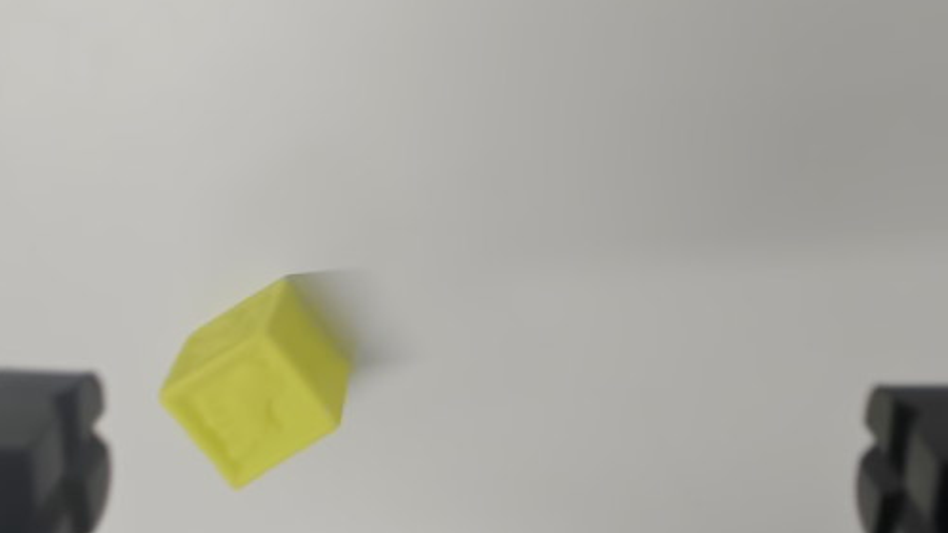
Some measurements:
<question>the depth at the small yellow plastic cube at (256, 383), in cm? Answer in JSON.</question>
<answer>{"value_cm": 39.9}</answer>
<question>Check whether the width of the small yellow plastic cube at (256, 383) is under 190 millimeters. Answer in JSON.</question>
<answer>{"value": true}</answer>
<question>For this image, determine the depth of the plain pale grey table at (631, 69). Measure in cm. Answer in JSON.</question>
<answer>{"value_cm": 42.0}</answer>
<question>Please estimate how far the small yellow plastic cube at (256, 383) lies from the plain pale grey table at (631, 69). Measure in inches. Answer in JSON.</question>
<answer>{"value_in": 8.1}</answer>
